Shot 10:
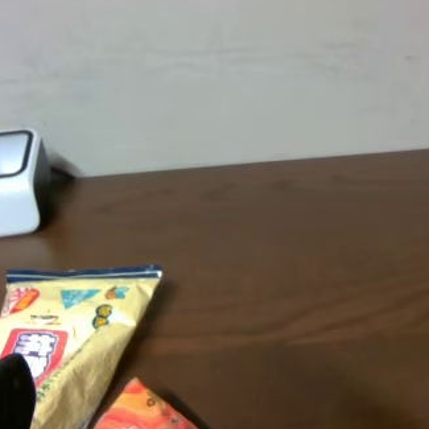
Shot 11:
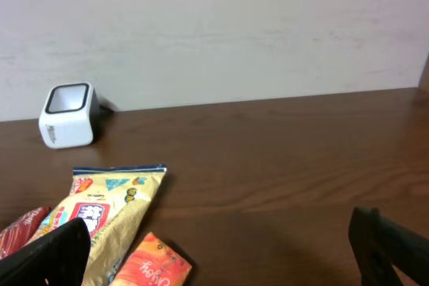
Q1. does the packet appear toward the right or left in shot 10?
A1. left

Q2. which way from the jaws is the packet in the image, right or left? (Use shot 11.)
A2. left

